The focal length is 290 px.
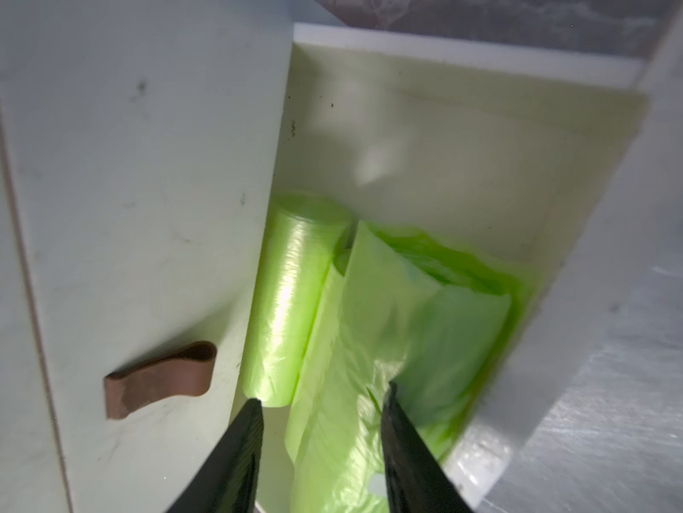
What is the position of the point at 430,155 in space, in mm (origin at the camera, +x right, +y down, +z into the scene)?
(47, -51, 158)

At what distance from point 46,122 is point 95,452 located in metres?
0.11

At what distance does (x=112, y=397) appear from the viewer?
0.303 feet

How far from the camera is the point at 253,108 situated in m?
0.10

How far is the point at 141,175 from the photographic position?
0.07m

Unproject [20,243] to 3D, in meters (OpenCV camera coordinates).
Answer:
(-0.071, -0.003, 0.058)

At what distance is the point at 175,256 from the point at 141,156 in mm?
32

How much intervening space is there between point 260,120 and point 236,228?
3.9 cm

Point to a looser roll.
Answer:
[383, 319]

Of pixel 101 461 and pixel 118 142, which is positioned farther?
pixel 101 461

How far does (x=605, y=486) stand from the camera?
14.9cm

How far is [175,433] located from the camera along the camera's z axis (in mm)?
133

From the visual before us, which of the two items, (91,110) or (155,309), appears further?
(155,309)

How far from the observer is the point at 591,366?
0.464 feet

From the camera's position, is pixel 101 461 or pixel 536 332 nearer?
pixel 536 332

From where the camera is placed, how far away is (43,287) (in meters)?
0.07

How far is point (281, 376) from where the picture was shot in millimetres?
169
